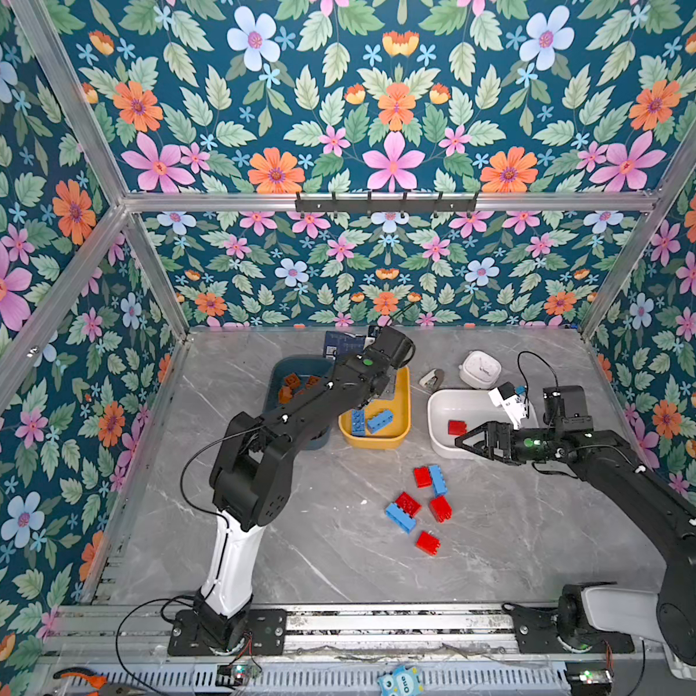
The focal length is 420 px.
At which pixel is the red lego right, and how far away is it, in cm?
(438, 506), 88.1 cm
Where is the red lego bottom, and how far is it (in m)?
(426, 542), 0.853 m
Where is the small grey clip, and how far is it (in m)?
(432, 380), 1.087 m
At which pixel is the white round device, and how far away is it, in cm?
(479, 370), 108.8 cm
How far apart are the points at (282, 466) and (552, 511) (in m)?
0.654
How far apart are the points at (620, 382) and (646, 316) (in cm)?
19.3
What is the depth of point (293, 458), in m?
0.525
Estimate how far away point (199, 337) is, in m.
1.219
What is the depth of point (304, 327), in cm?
124.9
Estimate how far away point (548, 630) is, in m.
0.745
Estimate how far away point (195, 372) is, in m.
1.136
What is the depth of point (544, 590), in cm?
79.8
